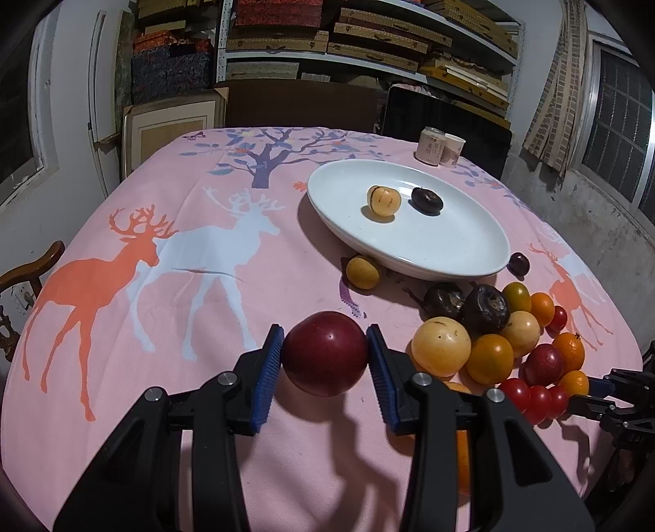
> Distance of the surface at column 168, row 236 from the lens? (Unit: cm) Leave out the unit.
22.0
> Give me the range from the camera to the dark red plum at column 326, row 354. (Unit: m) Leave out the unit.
0.098
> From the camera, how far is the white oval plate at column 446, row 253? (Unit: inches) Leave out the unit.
10.0
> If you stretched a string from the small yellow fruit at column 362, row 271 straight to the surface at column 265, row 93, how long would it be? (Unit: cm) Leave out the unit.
132.2
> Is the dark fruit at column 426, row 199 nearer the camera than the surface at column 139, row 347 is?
no
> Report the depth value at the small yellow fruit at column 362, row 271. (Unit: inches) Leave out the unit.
7.8
